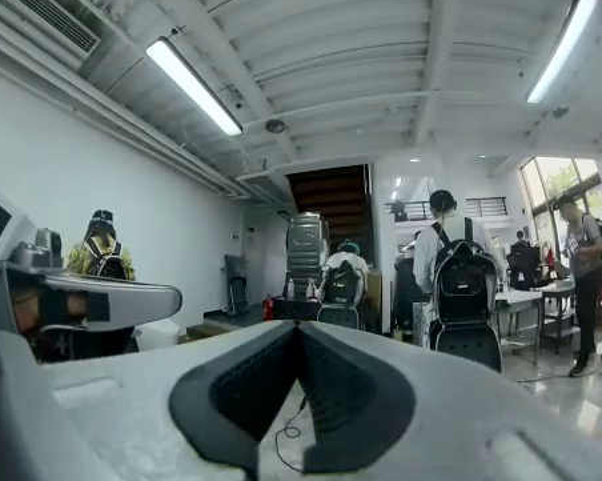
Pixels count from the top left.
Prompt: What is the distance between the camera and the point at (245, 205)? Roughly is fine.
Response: 431 centimetres.

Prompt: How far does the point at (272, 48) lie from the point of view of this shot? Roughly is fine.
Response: 122 centimetres.

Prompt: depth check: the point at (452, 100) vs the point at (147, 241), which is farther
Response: The point at (147, 241).

